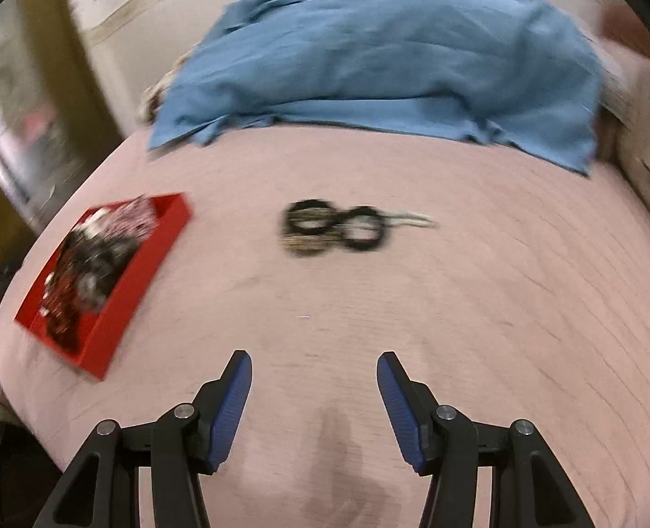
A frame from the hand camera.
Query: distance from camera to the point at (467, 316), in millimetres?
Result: 203
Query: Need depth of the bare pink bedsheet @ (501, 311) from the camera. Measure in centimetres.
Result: 20.1
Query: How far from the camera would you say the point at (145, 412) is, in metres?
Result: 0.166
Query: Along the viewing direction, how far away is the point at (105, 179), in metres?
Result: 0.505
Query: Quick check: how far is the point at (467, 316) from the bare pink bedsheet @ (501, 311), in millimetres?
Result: 34
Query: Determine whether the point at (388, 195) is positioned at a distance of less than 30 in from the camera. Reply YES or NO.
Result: YES
